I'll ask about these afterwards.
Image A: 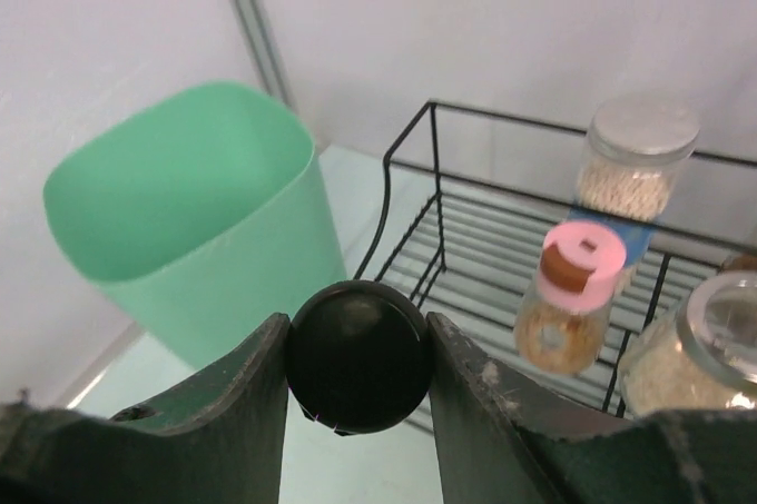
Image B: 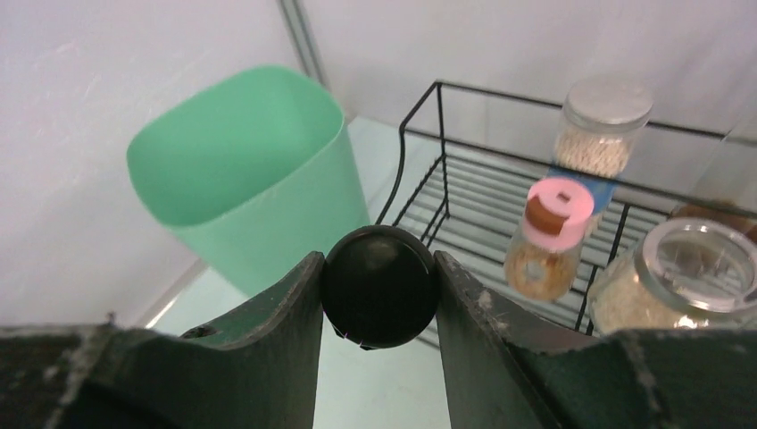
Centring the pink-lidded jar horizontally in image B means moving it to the left.
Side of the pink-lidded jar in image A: right.
